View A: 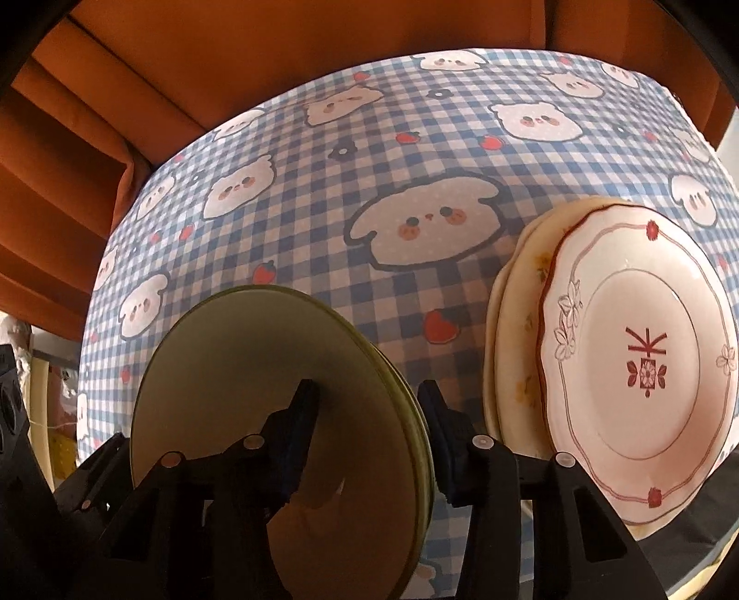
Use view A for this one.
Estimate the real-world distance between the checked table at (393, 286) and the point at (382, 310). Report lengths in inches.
0.7 inches
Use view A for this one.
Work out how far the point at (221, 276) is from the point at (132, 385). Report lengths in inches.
6.8 inches
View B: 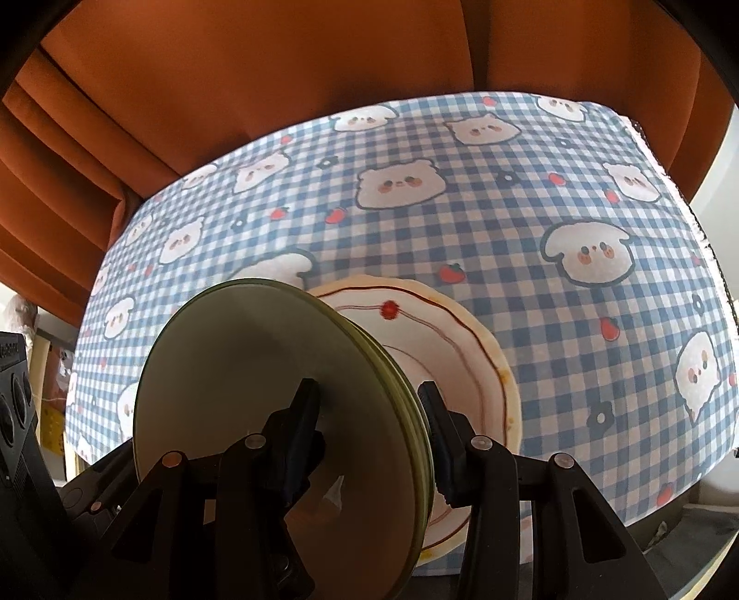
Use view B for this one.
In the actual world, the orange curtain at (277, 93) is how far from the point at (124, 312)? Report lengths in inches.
17.5 inches
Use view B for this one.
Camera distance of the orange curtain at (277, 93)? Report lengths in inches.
13.5 inches
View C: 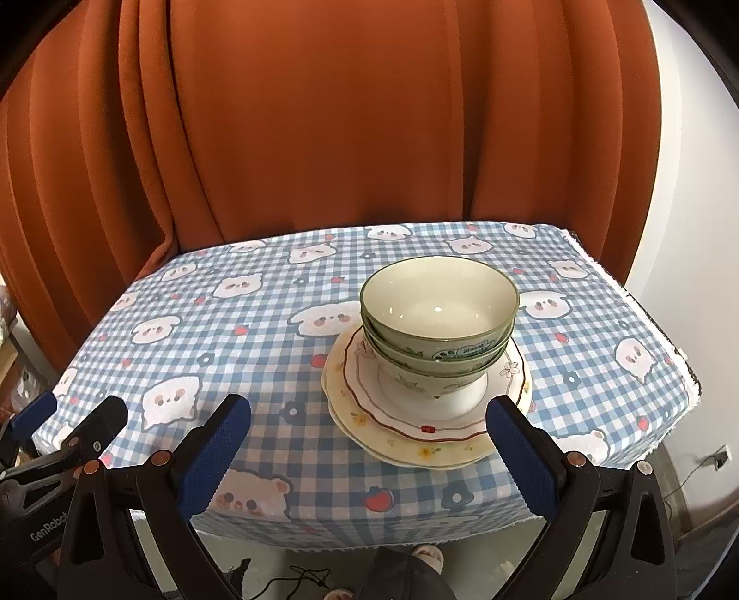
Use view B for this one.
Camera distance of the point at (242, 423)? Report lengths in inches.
4.7 inches
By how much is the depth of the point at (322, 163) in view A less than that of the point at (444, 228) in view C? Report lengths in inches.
15.2 inches
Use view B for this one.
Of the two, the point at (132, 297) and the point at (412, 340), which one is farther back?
The point at (132, 297)
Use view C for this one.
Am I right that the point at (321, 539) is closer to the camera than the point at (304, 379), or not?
Yes
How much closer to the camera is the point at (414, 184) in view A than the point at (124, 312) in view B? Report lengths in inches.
5.5 inches
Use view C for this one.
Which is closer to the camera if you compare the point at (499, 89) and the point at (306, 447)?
The point at (306, 447)
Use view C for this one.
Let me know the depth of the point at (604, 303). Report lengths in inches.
15.6 inches
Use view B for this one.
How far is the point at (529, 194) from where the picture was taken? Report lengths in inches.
9.9 inches
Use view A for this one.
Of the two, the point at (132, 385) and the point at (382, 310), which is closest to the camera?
The point at (382, 310)
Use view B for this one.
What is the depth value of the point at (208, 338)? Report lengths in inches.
4.2 inches
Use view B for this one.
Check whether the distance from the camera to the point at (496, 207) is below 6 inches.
No
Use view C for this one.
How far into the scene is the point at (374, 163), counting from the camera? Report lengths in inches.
22.0 inches
